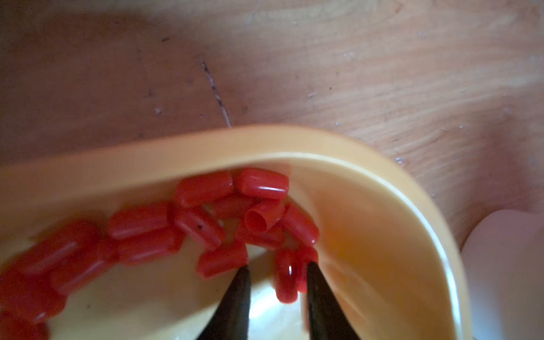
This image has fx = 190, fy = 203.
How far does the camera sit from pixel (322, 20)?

About 10.6 cm.

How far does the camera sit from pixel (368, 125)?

About 11.5 cm.

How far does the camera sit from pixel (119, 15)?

About 8.2 cm.

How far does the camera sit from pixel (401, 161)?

About 12.2 cm.

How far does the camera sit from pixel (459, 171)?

About 13.5 cm.

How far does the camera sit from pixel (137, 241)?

About 7.8 cm.

